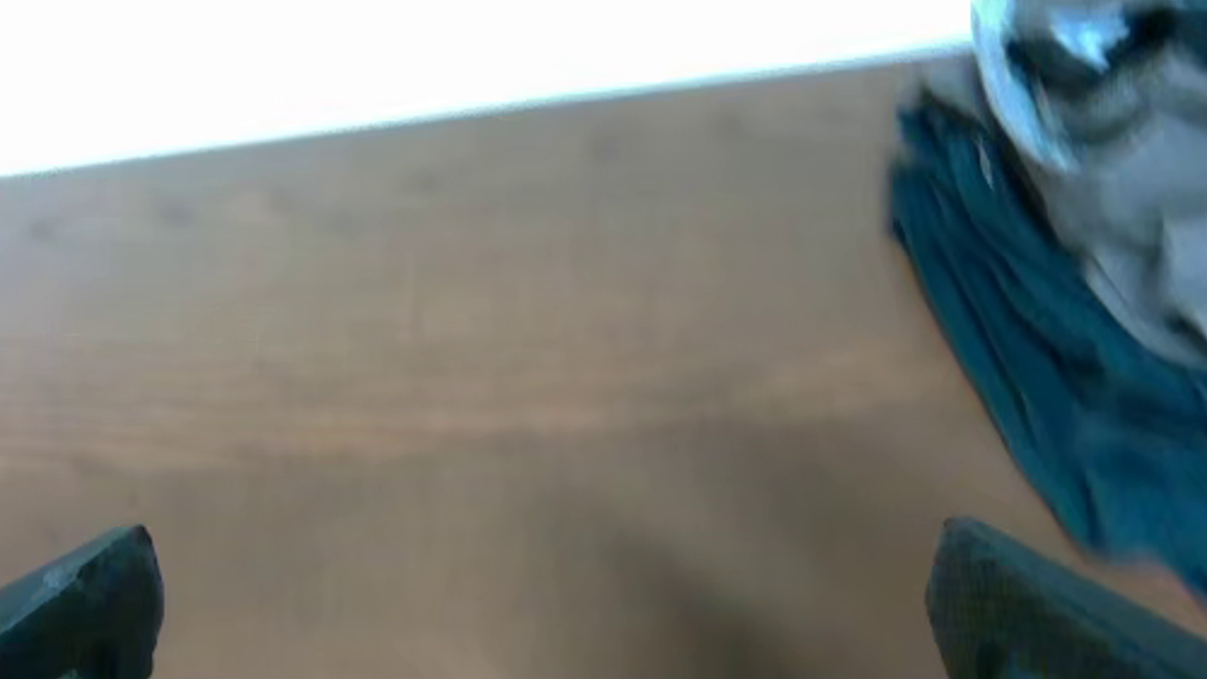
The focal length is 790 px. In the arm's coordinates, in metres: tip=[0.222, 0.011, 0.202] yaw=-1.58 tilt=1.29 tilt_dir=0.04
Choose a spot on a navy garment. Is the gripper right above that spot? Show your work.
Navy garment: pixel (1164, 450)
Spot straight below the gripper: below the image
Error right in the image ≈ 0.210 m
Error up in the image ≈ 0.142 m
Image right, in the arm's axes = (cos(yaw), sin(yaw)) = (cos(-1.58), sin(-1.58)) = (-0.009, -1.000)
Image up, in the arm's axes = (-sin(yaw), cos(yaw)) = (1.000, -0.009)
Move = error right * image right + error up * image up = 0.210 * (-0.009, -1.000) + 0.142 * (1.000, -0.009) = (0.140, -0.211) m
Goal = tip + move = (0.222, 0.011) + (0.140, -0.211) = (0.362, -0.200) m
Length of the move = sqrt(0.140^2 + (-0.211)^2) = 0.253 m
Lined up (within 0.02 m)? 0.253 >= 0.02, so no
